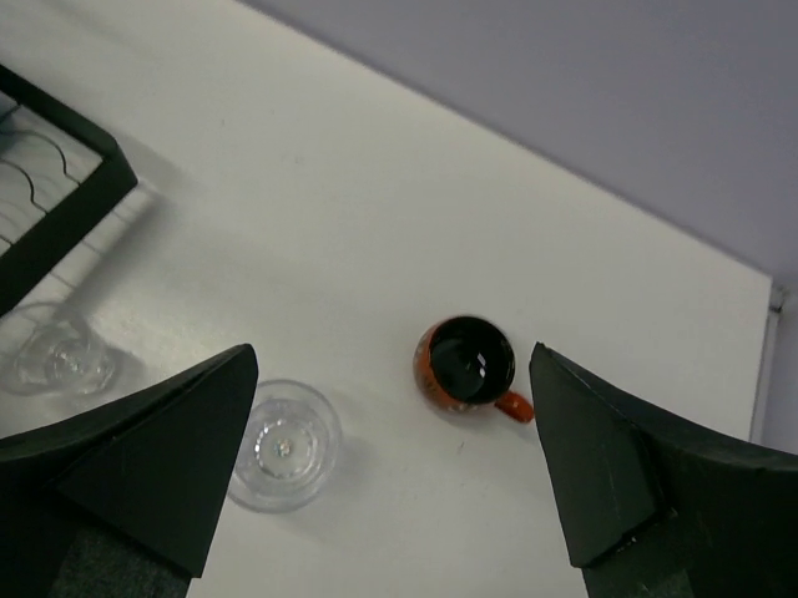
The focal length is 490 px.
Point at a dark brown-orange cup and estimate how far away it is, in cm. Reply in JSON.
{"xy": [464, 361], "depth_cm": 43.3}
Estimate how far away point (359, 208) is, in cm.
48.1
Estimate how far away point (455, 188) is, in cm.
51.0
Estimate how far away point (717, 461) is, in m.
0.065
